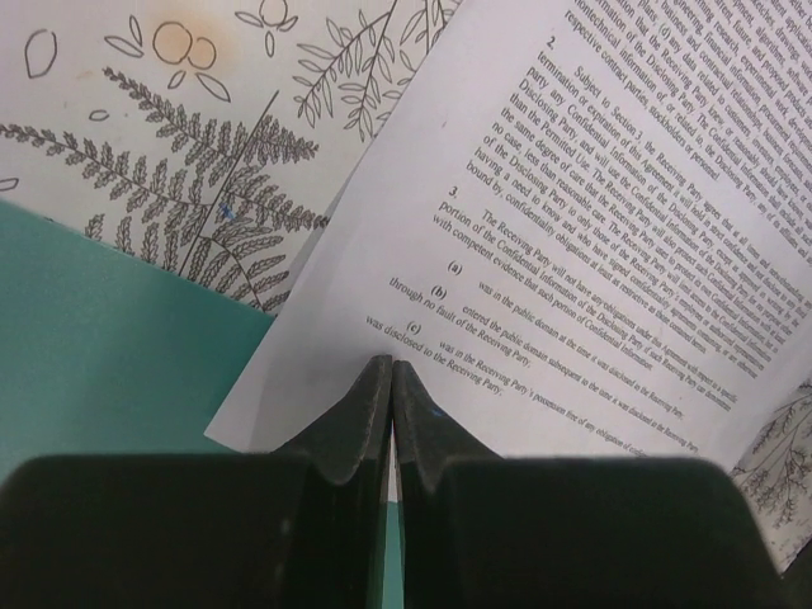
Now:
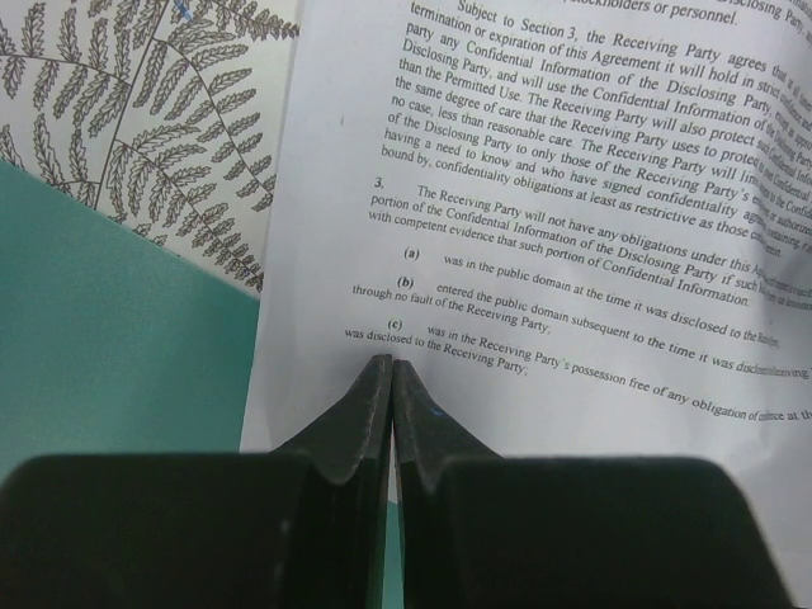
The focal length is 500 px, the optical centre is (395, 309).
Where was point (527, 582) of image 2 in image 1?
on the gripper
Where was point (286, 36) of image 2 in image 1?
[317, 227]
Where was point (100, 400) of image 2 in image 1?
hidden
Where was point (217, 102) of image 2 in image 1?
[254, 284]
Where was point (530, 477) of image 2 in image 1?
on the gripper
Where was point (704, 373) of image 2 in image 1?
hidden
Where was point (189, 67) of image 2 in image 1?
[230, 258]
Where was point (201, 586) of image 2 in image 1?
on the gripper
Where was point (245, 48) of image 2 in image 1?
[281, 239]
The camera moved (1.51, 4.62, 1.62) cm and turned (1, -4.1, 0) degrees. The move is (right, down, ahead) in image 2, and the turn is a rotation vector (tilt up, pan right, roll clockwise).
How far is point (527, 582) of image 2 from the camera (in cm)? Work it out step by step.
Match in image 1: it moves with the camera, so can't triangulate
Depth: about 2.8 cm
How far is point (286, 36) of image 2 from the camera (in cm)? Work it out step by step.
Match in image 1: (317, 227)
Lens distortion: small
Without the rotation = (317, 227) rotated by (-1, 4.1, 0) degrees = (353, 237)
Disparity in y = 237 - 36 = 201 px
Pixels from centre = 237 - 309 = -72 px
Depth = (focal length * move down - pixels from centre * move ahead) / disparity = (500 * 4.62 - (-72) * 1.62) / 201 = (2310 - (-116.64)) / 201 = 2426.64 / 201 = 12.1 cm
